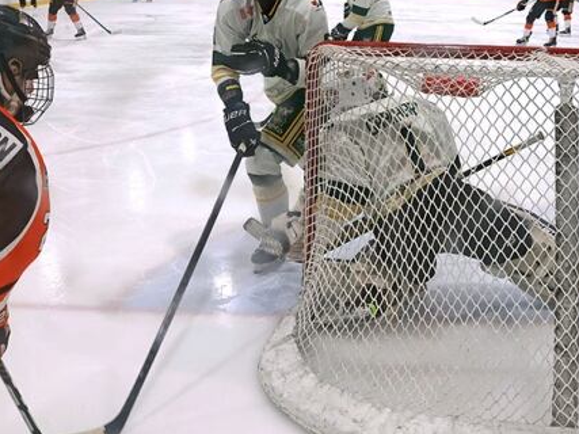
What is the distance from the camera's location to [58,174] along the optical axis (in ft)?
11.6

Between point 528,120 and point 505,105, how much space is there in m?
0.17

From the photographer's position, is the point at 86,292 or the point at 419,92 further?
the point at 86,292

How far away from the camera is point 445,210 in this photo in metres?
1.94

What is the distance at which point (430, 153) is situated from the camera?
1.94 metres

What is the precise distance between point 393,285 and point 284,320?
316mm

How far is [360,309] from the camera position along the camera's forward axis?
2.02 meters

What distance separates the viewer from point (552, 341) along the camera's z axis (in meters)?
1.99

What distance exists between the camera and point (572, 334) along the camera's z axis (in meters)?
1.65

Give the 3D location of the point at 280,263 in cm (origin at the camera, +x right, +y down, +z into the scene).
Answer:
(-3, 16, 254)

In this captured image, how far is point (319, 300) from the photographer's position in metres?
2.00

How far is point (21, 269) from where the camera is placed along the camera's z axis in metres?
1.16

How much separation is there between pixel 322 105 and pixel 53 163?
2158mm

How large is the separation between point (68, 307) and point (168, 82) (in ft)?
12.9

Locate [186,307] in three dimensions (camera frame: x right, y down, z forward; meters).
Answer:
(-0.31, 0.27, 2.26)

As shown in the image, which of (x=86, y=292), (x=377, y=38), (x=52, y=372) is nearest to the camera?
(x=52, y=372)

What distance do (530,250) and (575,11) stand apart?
13444mm

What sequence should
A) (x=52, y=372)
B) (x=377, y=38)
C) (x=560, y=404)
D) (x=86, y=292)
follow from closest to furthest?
(x=560, y=404) → (x=52, y=372) → (x=86, y=292) → (x=377, y=38)

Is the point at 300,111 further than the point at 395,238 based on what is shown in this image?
Yes

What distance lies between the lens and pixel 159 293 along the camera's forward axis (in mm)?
2351

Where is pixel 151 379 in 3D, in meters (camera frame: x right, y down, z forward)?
(-0.34, 0.40, 1.87)

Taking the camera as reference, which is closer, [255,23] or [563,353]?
[563,353]

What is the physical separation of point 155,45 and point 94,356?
654cm
